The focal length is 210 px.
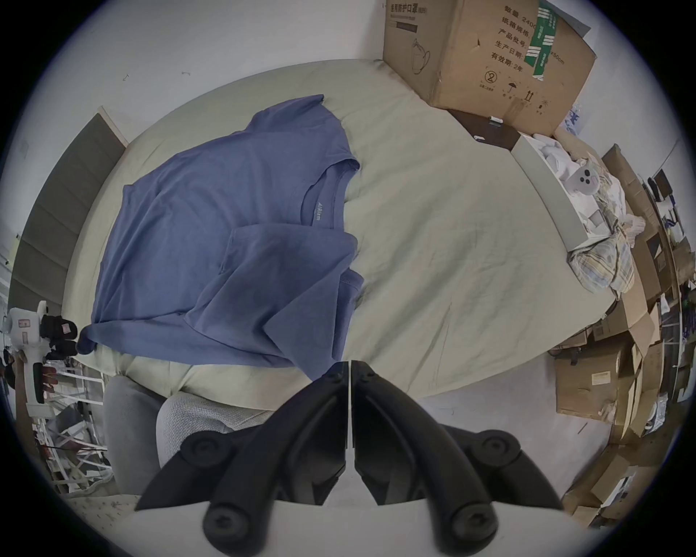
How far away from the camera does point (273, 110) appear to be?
0.347 metres

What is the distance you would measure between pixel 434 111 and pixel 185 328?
0.666 metres

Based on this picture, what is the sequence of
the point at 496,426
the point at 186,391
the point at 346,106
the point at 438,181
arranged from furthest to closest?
the point at 496,426 → the point at 346,106 → the point at 438,181 → the point at 186,391

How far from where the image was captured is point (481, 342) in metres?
0.211

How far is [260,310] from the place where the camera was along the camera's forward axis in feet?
0.675

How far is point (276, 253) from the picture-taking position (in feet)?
0.745

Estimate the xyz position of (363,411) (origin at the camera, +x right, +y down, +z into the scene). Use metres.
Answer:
(0.007, 0.059, 0.079)

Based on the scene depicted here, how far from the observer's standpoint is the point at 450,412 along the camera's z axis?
1.850ft

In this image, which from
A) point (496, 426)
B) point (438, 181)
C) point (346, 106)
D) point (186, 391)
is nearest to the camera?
point (186, 391)

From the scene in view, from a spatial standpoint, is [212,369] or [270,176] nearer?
[212,369]

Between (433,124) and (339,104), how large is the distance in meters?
0.223

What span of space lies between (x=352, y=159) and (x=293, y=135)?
6.02 inches

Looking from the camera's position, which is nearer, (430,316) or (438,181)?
(430,316)

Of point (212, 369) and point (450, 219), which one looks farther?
point (450, 219)

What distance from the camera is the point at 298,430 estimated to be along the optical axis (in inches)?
2.13

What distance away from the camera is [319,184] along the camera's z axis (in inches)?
11.18

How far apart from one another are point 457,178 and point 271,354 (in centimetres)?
37.9

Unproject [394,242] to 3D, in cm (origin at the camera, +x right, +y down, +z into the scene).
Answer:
(6.0, -4.7, 25.4)

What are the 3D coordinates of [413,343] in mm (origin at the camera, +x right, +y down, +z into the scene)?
(72, 72, 214)

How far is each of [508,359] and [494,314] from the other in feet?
0.215

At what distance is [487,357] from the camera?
0.674 ft

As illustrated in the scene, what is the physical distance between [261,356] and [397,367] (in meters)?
0.148

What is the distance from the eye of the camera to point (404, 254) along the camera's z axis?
24.8 cm
